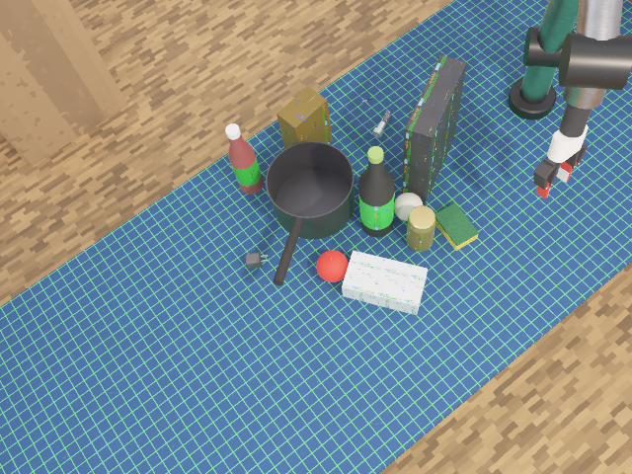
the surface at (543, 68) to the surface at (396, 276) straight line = 1.9 ft
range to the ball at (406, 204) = 4.9 ft
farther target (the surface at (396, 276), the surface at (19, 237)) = the surface at (19, 237)
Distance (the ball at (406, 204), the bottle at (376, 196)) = 0.5 ft
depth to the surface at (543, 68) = 4.9 ft
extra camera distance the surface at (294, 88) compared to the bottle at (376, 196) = 4.5 ft
